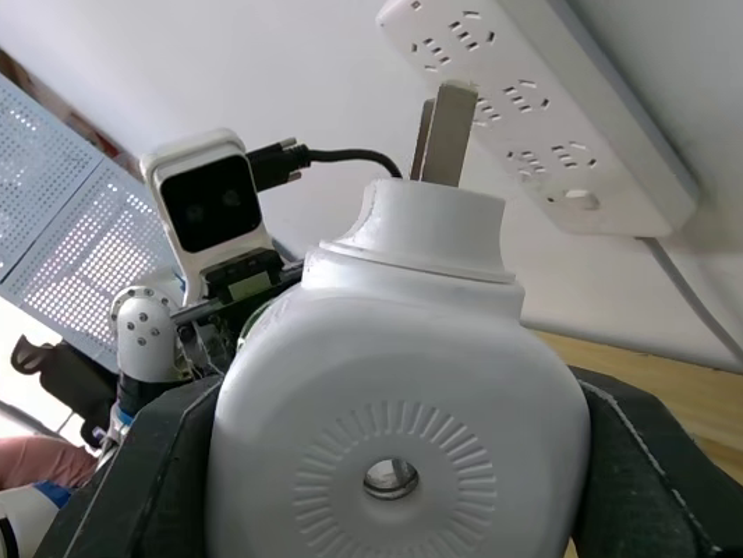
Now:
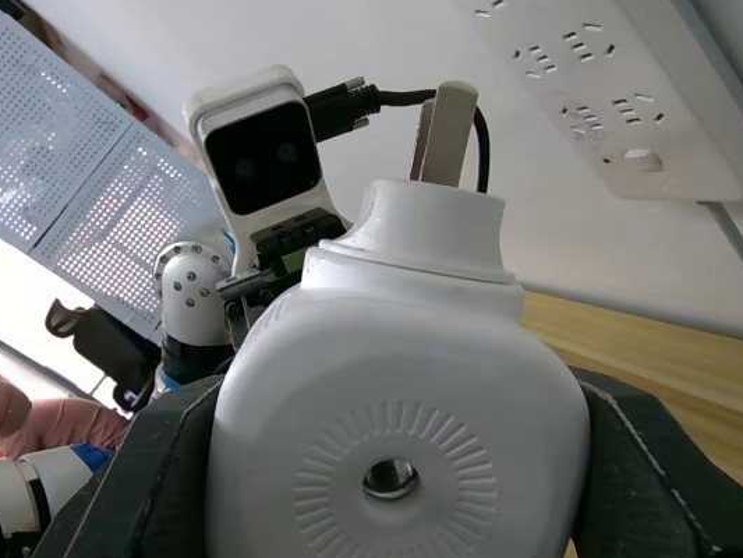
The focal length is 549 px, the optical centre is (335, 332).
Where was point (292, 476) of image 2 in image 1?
moved
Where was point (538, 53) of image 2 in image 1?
[483, 104]
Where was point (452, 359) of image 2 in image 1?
moved
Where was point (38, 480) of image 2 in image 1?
[6, 519]
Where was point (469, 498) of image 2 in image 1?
moved
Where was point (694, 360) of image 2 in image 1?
[642, 383]
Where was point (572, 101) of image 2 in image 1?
[516, 146]
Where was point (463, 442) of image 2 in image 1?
moved
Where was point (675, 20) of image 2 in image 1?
[598, 79]
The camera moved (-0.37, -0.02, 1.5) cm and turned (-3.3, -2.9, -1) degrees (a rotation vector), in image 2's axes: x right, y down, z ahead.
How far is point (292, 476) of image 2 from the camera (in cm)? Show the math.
Same point in image 1: it moved, so can't triangulate
Depth ≈ 7.8 cm
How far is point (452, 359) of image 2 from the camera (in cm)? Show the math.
Same point in image 1: it moved, so can't triangulate
Depth ≈ 7.5 cm
